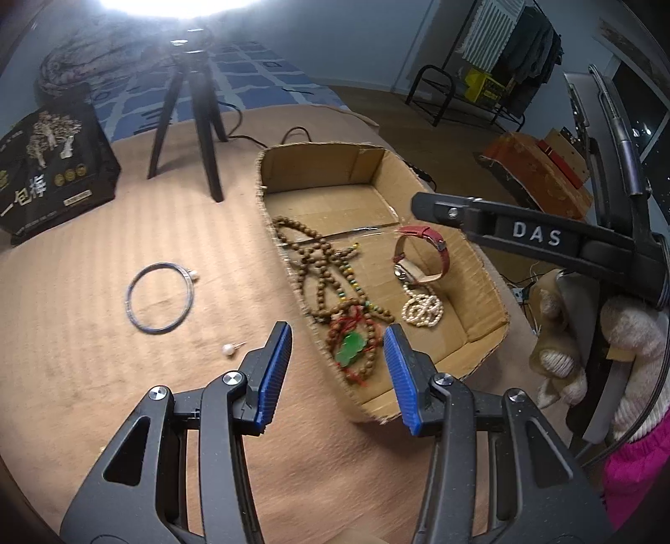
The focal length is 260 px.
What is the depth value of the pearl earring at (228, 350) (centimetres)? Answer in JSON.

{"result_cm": 18.4}

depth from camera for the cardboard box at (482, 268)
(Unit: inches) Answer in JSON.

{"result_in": 8.8}

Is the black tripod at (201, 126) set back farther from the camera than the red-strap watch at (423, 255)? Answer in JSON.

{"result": false}

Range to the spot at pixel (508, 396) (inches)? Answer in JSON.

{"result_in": 2.5}

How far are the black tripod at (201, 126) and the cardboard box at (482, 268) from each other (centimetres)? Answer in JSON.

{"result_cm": 32.4}

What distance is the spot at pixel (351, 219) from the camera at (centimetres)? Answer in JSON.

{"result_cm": 28.9}

